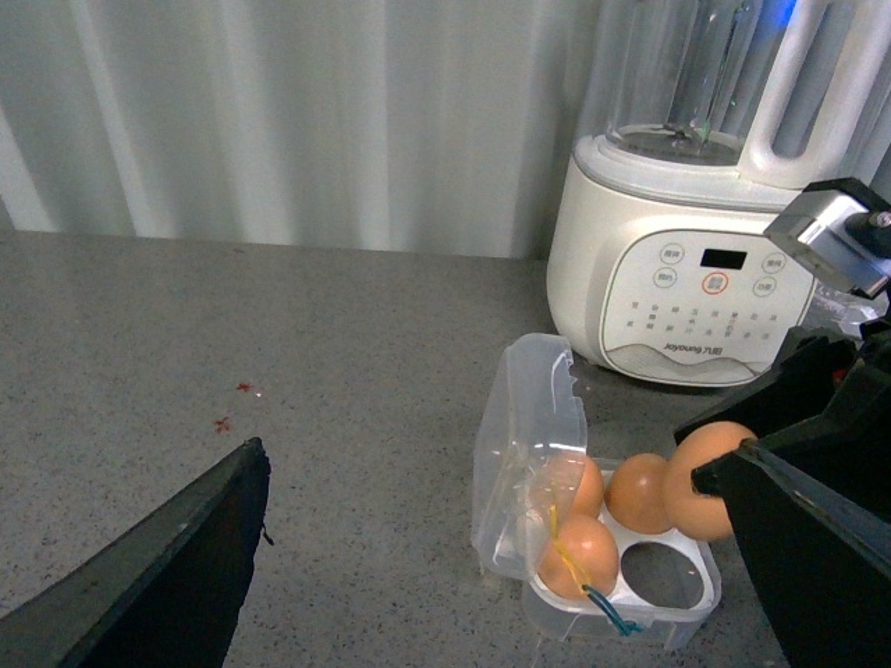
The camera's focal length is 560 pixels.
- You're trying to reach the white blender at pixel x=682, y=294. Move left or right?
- Right
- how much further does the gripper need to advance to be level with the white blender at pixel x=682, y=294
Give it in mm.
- 304 mm
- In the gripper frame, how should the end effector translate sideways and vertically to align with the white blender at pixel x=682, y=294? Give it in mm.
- Right by 172 mm / down by 109 mm
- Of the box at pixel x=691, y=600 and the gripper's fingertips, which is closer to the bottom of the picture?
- The box at pixel x=691, y=600
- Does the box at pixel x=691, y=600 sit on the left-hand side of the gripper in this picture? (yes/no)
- No
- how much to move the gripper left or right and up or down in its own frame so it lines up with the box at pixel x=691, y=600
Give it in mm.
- Right by 119 mm / down by 188 mm
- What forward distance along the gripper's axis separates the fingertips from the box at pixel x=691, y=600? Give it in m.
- 0.102 m
